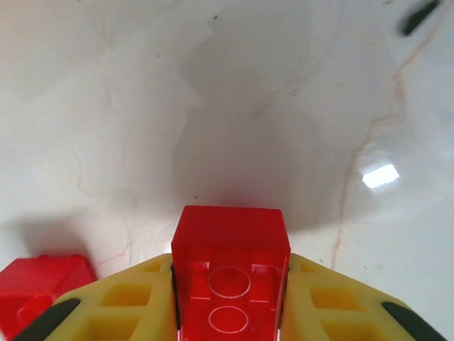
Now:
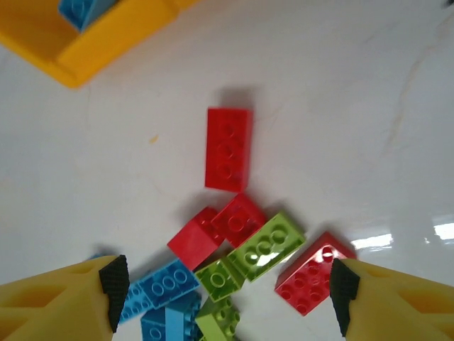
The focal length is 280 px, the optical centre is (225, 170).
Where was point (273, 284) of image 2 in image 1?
out of view
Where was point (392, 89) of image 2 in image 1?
[323, 199]
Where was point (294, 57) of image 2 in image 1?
[126, 160]
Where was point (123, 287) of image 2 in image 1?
on the gripper
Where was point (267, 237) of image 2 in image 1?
out of view
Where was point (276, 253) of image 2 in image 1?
out of view
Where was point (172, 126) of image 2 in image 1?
out of view
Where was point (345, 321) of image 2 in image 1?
on the gripper
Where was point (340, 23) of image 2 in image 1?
[194, 85]
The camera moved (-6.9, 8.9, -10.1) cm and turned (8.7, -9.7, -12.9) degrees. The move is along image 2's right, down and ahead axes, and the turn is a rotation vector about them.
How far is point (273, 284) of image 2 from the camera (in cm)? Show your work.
In image 1: out of view, so can't triangulate
Depth ≈ 24.9 cm
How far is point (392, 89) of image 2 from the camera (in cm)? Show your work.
In image 1: (323, 199)
Lens distortion: small
Corrected for the turn = (323, 199) rotated by (-8.7, 9.7, 12.9) degrees = (369, 276)
Parallax in y = 276 − 89 = 187 px
Pixels from centre = 276 − 170 = 106 px
Depth = (focal length × move down − pixels from centre × move ahead) ÷ parallax = (280 × 8.9 − 106 × (-10.1)) ÷ 187 = (2492 − (-1070.6)) ÷ 187 = 3562.6 ÷ 187 = 19.1 cm
